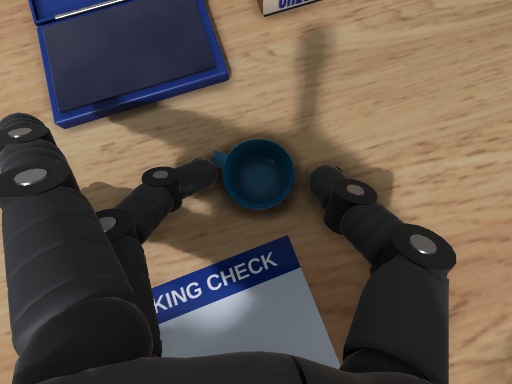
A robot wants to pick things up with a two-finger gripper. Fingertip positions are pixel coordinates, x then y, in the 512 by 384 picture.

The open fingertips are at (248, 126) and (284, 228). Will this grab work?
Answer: Yes

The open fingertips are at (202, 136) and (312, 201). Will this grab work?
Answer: Yes

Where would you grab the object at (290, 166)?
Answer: [[197, 180], [311, 176]]

